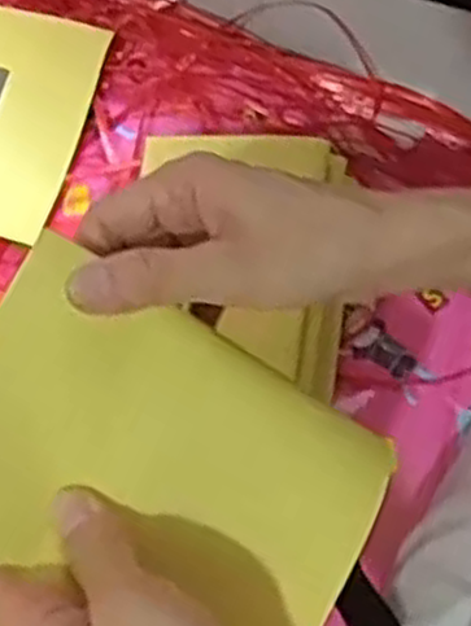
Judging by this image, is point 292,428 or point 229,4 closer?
point 292,428

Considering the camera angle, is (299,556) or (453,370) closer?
(299,556)

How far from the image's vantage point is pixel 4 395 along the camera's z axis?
0.349 meters

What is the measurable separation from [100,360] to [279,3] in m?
0.355

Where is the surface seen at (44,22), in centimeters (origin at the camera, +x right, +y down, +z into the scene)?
(-13.0, -19.8, 64.5)

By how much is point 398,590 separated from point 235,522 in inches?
6.13

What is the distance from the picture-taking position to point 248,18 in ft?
2.147

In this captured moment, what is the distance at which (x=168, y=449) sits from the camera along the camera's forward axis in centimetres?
35.9

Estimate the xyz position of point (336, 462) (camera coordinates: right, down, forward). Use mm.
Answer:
(38, 55, 368)

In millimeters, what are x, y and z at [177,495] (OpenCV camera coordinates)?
(-21, 66, 360)

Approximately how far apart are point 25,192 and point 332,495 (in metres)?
0.349

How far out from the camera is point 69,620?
32.1 centimetres

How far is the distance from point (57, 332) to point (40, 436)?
3.8 cm

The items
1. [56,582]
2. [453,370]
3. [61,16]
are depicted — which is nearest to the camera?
[56,582]

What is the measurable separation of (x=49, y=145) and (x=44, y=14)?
9.5cm

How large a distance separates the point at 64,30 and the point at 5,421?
374mm

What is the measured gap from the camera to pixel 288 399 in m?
0.368

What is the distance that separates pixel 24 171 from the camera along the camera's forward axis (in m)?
0.632

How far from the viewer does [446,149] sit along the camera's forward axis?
0.633 m

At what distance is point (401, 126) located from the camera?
633 mm

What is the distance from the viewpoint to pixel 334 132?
2.092ft

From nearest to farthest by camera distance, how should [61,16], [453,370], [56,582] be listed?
[56,582] → [453,370] → [61,16]
